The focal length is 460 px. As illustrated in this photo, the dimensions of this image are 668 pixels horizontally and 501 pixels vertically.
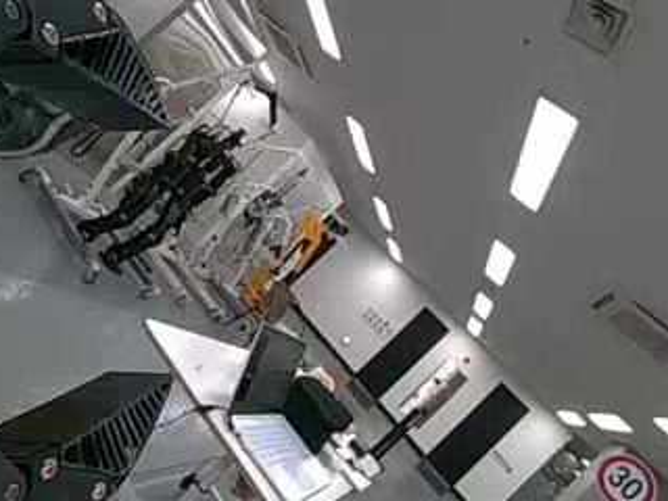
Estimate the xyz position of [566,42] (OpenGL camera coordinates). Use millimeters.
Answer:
(1157, 1034, -2230)

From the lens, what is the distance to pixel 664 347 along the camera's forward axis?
3.570m

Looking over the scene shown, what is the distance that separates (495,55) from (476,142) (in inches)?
38.40

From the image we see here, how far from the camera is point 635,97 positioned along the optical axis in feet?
7.033

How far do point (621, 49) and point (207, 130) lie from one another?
2535mm

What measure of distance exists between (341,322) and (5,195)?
5.624 metres

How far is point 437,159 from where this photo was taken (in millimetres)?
4421

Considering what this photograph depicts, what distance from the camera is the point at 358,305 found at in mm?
7837

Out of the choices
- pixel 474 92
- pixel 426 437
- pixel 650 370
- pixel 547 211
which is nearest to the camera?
pixel 474 92

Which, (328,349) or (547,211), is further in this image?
(328,349)

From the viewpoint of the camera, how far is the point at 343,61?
4482mm

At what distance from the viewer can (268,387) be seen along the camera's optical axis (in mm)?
1218

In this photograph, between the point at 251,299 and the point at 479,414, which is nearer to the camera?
the point at 251,299

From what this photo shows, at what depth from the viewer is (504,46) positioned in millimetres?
2611

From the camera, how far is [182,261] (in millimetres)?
4798

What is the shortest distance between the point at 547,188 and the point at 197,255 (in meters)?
3.692

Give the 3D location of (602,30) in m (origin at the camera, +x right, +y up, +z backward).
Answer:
(1.200, 0.987, -2.004)

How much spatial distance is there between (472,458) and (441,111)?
20.540 feet

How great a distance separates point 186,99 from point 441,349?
562.8 centimetres

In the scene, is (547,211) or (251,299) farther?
(251,299)

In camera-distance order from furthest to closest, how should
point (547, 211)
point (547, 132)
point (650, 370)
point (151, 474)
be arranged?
point (650, 370) → point (547, 211) → point (547, 132) → point (151, 474)

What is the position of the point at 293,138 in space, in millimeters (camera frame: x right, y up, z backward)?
(-648, 1776, -7198)

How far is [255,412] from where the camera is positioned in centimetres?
117.3
